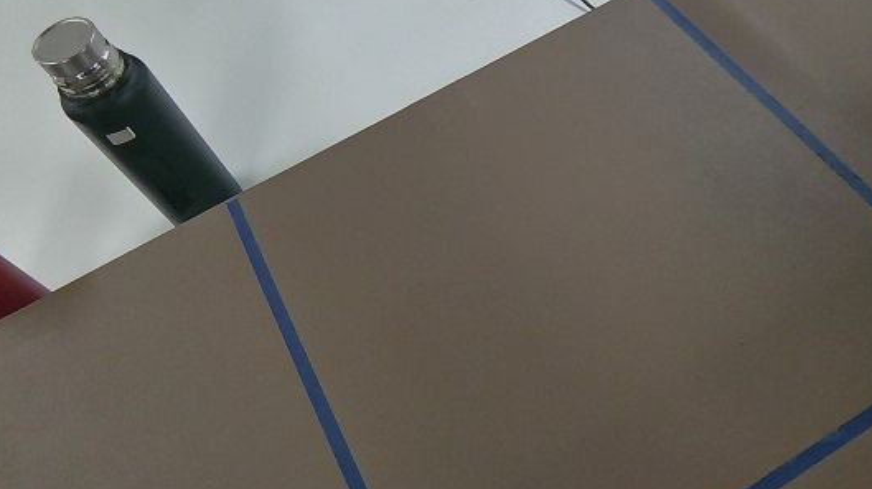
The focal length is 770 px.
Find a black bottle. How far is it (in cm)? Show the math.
Position in the image: (111, 93)
Edge pixels: (101, 148), (163, 90)
Size in the image = sqrt((163 - 101)^2 + (148 - 90)^2) = 85 px
Physical size: about 6.6 cm
Depth = focal length * physical size / size in the image = 770 * 6.6 / 85 = 59.8 cm
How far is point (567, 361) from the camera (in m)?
0.51
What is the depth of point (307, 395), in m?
0.53
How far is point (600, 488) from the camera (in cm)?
46.8
